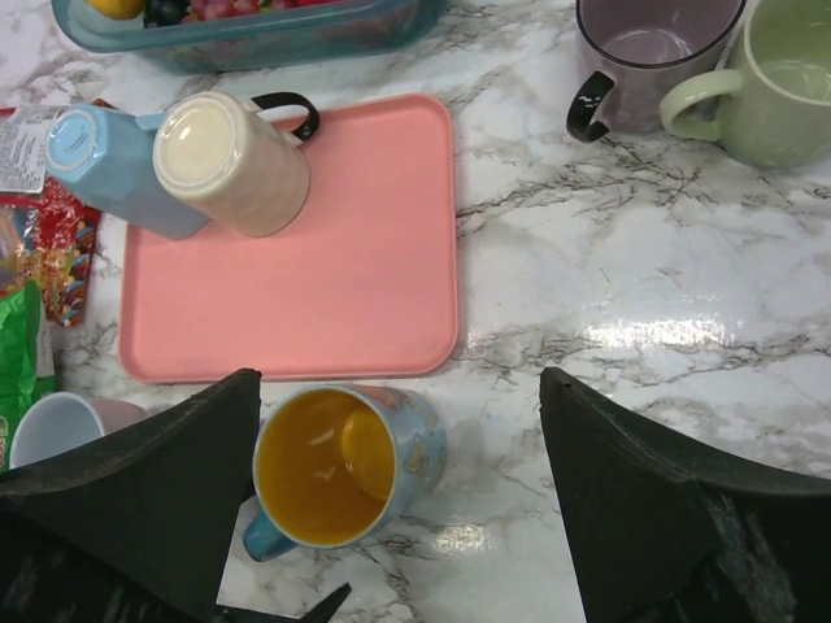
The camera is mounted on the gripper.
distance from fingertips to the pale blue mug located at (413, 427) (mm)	157
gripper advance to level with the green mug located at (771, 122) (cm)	18.2
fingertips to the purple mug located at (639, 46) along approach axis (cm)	29.4
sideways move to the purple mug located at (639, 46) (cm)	16.5 to the right
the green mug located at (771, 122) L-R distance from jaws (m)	0.206 to the right
